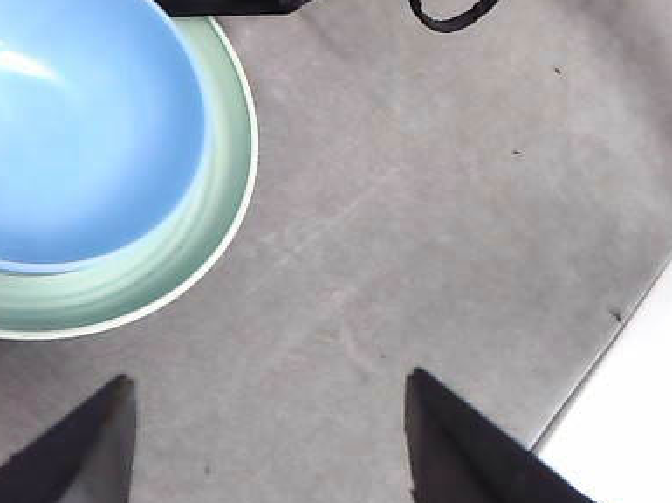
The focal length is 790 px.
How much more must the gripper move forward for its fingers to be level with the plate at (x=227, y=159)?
24.4 cm
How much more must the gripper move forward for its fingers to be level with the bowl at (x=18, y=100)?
23.7 cm
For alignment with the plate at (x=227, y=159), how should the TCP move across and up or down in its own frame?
left: 2.2 cm; down: 3.7 cm
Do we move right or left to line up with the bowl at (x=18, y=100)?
left
